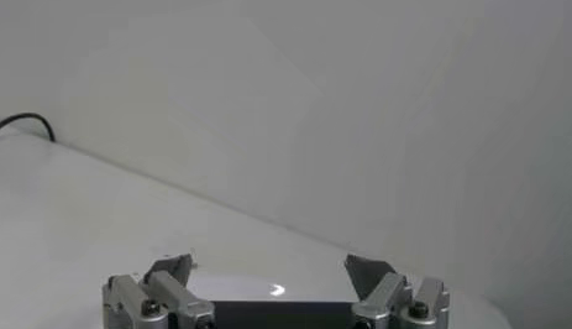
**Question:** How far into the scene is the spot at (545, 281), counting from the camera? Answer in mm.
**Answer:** 504 millimeters

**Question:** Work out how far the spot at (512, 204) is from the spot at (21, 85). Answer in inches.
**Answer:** 26.9 inches

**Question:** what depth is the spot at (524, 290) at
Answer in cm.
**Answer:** 51.2 centimeters

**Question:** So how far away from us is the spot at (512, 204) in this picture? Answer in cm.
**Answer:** 48.7 centimeters

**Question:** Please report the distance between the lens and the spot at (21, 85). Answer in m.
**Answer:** 0.584 meters

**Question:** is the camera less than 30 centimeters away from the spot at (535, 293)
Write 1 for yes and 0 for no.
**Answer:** 0

